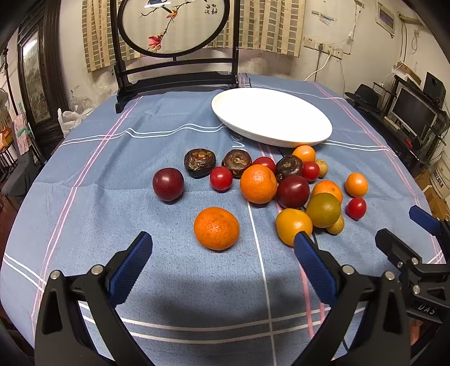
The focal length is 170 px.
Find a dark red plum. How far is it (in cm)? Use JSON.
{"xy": [168, 184], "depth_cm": 18.9}
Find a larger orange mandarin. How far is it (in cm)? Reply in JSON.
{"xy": [258, 184], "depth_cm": 18.2}
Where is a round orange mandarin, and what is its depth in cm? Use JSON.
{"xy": [216, 229], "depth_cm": 14.9}
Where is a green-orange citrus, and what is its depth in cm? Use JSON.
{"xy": [323, 210], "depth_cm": 15.2}
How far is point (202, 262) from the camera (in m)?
0.158
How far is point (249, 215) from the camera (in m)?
0.197
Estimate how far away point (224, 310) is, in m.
0.126
